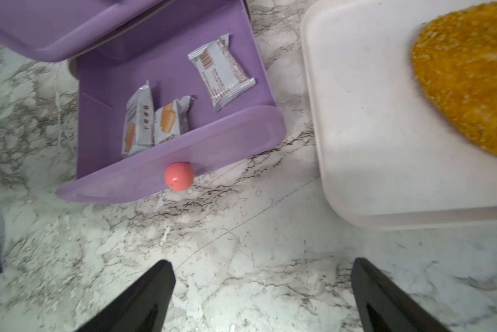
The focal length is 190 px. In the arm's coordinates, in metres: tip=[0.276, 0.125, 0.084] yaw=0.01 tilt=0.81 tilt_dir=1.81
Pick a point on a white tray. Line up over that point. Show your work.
White tray: at (407, 175)
Spot straight below the gripper: (283, 255)
Gap right in the image ~ 0.104 m
Gap up in the image ~ 0.059 m
Image right, in the arm's axes = (cos(yaw), sin(yaw)) = (cos(0.01), sin(0.01)) = (1.000, 0.010)
Image up, in the arm's axes = (-sin(yaw), cos(yaw)) = (-0.010, 1.000)
Move = gap right * image right + gap up * image up = 0.104 * (1.000, 0.010) + 0.059 * (-0.010, 1.000) = (0.103, 0.060) m
New position = tip + move = (0.276, 0.125) + (0.103, 0.060) = (0.379, 0.185) m
Distance to move = sqrt(0.103**2 + 0.060**2) = 0.119 m
Lined up already (within 0.02 m)? 0.119 >= 0.02, so no
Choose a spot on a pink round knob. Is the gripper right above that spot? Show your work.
Pink round knob: at (179, 171)
Spot straight below the gripper: (283, 255)
Gap right in the image ~ -0.077 m
Gap up in the image ~ 0.063 m
Image right, in the arm's axes = (cos(yaw), sin(yaw)) = (cos(0.01), sin(0.01)) = (1.000, 0.010)
Image up, in the arm's axes = (-sin(yaw), cos(yaw)) = (-0.010, 1.000)
Move = gap right * image right + gap up * image up = -0.077 * (1.000, 0.010) + 0.063 * (-0.010, 1.000) = (-0.078, 0.062) m
New position = tip + move = (0.276, 0.125) + (-0.078, 0.062) = (0.198, 0.187) m
Distance to move = sqrt((-0.078)**2 + 0.062**2) = 0.100 m
Lined up (within 0.02 m)? 0.100 >= 0.02, so no
